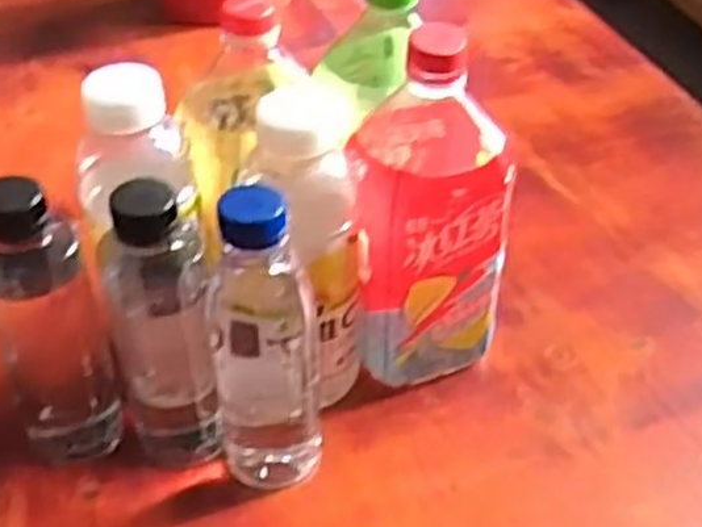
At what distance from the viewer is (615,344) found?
0.61 metres

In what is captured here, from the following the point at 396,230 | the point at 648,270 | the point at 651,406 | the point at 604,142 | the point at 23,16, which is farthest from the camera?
the point at 23,16

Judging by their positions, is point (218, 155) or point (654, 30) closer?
point (218, 155)

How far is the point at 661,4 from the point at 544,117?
1393mm

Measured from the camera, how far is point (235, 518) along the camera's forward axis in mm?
509

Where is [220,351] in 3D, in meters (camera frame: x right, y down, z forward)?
(-0.067, 0.045, 0.474)

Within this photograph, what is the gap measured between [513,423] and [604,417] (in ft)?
0.19

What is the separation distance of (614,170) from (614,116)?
0.09 metres

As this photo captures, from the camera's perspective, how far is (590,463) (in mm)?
533

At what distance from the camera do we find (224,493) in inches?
20.52

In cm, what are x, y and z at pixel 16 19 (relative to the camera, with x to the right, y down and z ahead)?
(-33.9, -24.8, 95.8)

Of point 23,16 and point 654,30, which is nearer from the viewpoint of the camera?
point 23,16

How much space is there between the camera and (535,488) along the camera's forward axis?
20.42 inches

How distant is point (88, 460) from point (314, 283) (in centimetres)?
17.7

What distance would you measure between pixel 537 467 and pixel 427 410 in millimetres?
76

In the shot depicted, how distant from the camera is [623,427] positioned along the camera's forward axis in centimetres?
55.5

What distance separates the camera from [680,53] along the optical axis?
1996 millimetres

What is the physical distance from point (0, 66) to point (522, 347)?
0.57 metres

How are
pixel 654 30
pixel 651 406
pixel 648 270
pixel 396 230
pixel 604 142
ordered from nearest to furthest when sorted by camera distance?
pixel 396 230
pixel 651 406
pixel 648 270
pixel 604 142
pixel 654 30

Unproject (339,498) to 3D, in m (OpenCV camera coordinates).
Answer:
(-0.006, 0.132, 0.518)

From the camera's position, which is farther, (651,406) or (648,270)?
(648,270)

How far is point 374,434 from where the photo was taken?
0.55 m

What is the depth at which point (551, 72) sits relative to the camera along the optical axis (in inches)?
34.27
